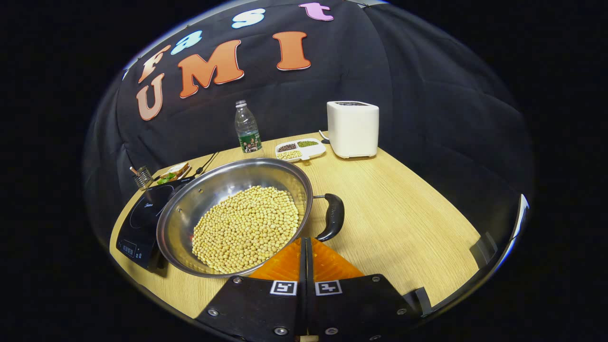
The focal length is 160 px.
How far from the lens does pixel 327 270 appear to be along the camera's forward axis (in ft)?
0.273

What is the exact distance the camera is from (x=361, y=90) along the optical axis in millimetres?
581

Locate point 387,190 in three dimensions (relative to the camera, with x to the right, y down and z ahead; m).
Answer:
(0.161, 0.033, 0.261)

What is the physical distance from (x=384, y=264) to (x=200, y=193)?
343 millimetres

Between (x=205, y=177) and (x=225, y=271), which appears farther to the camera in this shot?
(x=205, y=177)

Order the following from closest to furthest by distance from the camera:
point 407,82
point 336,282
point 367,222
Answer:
point 336,282, point 367,222, point 407,82

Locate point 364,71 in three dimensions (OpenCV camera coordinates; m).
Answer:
(0.289, -0.557, 0.524)

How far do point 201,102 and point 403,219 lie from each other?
2.724 feet

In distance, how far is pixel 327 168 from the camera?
36.4 cm

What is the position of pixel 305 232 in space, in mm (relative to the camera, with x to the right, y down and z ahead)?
(2, 98, 212)

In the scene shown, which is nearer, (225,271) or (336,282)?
(336,282)

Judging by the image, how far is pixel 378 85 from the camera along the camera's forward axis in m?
0.543

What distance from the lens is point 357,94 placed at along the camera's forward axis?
1.969 feet

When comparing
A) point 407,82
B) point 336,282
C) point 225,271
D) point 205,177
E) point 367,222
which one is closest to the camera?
point 336,282

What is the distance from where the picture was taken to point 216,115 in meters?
0.563

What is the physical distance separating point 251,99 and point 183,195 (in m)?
0.548

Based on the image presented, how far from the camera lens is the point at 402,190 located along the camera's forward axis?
0.829ft

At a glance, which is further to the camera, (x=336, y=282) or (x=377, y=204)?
(x=377, y=204)

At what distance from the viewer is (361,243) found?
0.577 ft

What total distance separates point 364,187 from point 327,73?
626 millimetres

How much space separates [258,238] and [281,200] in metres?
0.090

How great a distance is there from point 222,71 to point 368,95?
69.1 centimetres

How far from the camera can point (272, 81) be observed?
0.546 metres
